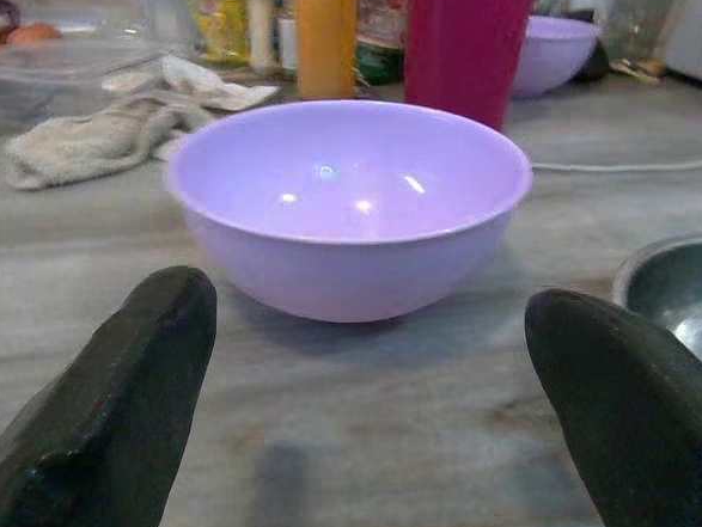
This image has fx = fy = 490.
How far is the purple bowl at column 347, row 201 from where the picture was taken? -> 9.4 inches.
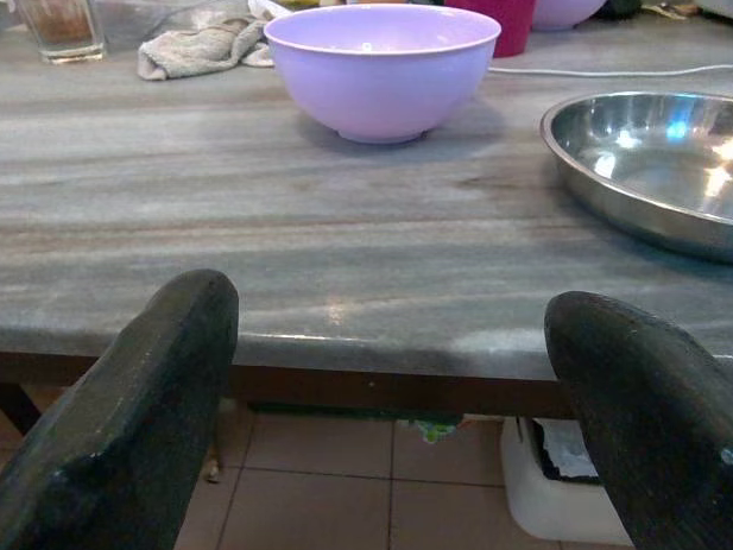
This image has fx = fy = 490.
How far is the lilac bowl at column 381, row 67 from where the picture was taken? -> 9.3 inches.
